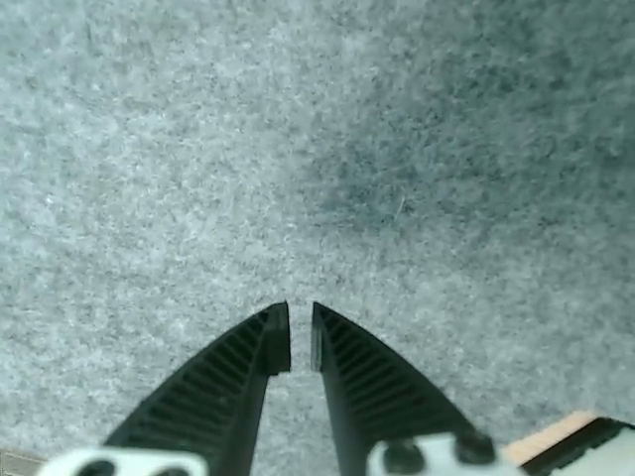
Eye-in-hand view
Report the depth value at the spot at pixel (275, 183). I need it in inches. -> approx. 5.8 inches
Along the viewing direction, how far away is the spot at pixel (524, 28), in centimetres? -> approx. 12.8 centimetres
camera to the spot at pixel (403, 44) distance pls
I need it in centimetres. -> approx. 13.1 centimetres
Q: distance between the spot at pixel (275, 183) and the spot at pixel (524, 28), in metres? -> approx. 0.086 metres
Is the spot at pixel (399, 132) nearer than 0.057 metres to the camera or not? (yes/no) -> no
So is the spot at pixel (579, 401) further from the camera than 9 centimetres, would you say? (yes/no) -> yes
